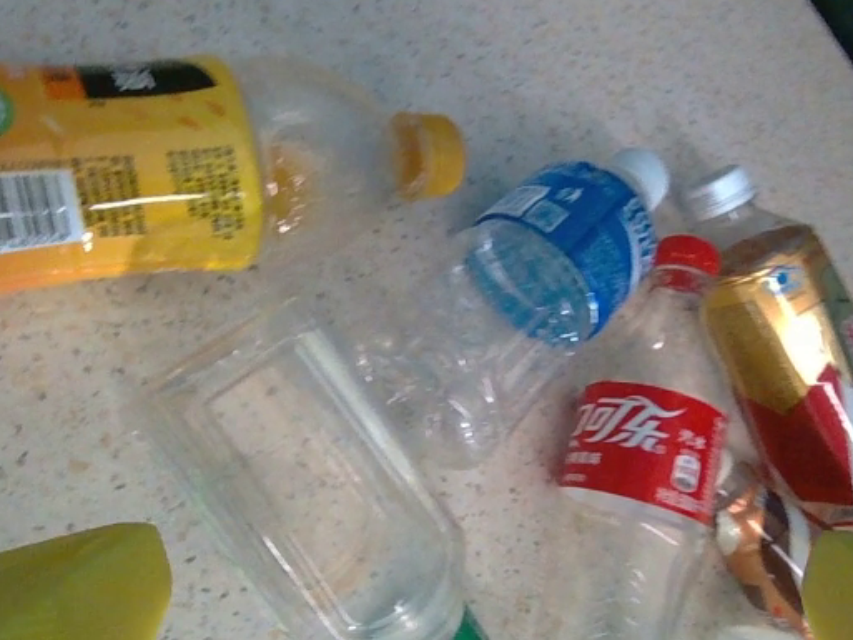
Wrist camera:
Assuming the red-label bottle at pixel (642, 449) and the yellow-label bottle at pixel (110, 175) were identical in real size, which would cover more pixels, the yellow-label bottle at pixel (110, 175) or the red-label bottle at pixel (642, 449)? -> the yellow-label bottle
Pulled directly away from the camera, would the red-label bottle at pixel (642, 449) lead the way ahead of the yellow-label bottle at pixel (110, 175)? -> yes
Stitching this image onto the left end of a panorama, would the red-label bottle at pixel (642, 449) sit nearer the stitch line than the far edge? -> yes
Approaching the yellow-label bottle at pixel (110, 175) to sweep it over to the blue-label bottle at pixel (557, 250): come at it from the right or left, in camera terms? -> left
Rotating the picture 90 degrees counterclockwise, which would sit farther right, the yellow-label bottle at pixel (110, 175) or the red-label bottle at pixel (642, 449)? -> the red-label bottle
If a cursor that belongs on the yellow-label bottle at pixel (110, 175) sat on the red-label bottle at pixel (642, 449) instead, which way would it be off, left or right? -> right
